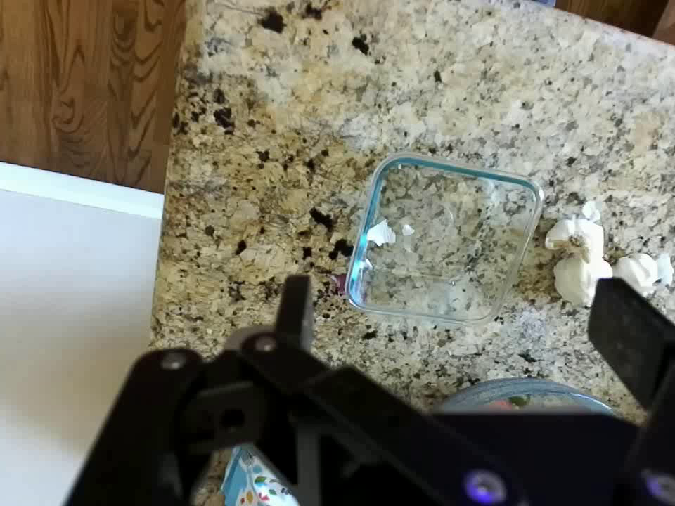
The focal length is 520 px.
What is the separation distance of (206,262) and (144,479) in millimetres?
481

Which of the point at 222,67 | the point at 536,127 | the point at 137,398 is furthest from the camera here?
the point at 536,127

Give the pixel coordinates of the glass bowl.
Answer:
(441,313)

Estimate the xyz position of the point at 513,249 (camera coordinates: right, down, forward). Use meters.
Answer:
(0.195, -0.003, 0.563)

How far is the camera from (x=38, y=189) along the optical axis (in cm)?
143.2

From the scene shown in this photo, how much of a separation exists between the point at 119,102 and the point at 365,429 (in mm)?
1516

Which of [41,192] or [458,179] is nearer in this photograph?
[458,179]

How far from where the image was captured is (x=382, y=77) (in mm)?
475

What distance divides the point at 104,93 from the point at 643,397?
1.520 meters

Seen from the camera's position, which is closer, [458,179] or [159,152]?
[458,179]

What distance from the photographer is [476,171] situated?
0.516m

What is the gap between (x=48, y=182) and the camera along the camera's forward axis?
1.449 metres

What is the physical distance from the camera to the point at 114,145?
1.463 metres

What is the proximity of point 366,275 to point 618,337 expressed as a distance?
426 mm

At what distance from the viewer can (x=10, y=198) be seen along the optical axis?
136.5cm

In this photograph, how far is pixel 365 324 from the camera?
1.952 ft

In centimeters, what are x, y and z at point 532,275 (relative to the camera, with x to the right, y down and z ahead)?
(22.2, 2.5, 57.9)

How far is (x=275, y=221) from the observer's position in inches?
20.92
